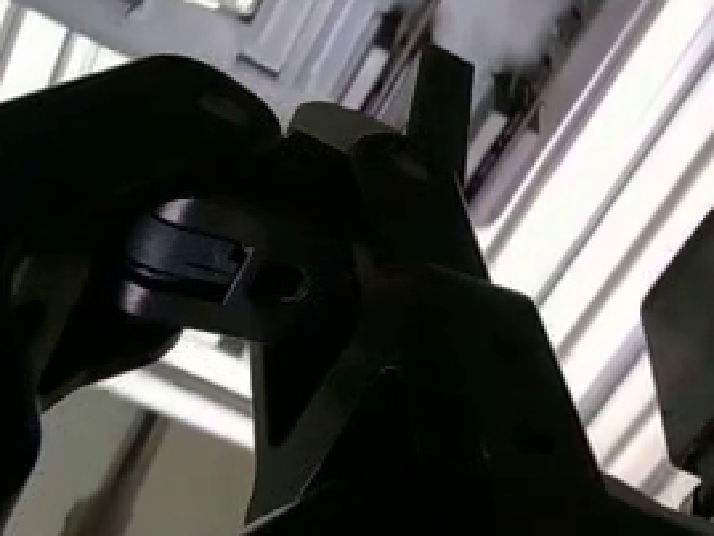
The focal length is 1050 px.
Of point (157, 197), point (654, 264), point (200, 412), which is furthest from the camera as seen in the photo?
point (200, 412)

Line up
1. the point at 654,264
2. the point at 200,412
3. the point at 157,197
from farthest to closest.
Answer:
the point at 200,412 → the point at 654,264 → the point at 157,197

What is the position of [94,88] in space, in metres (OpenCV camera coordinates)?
(-0.025, -0.017, 0.106)

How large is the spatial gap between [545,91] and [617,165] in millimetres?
36

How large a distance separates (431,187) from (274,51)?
0.604ft

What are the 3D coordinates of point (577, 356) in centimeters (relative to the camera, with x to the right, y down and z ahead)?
(7.4, 3.0, 34.9)

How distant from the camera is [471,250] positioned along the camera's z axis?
0.353 feet

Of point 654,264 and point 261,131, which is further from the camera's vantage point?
point 654,264

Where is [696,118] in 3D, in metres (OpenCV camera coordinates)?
(0.100, -0.044, 0.297)

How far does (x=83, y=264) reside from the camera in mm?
95

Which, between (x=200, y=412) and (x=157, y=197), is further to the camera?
(x=200, y=412)

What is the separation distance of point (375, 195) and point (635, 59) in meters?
0.203

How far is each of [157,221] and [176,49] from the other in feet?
0.698

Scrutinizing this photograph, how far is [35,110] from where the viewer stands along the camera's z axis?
0.332ft

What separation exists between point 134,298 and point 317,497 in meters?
0.032

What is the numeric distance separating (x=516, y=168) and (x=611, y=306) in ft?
0.251

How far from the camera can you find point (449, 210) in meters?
0.113

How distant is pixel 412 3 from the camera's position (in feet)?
0.937

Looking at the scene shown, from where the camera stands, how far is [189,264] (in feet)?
0.342

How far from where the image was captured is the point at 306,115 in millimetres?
127

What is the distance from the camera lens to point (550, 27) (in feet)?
0.929

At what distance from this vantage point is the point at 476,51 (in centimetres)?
29.0
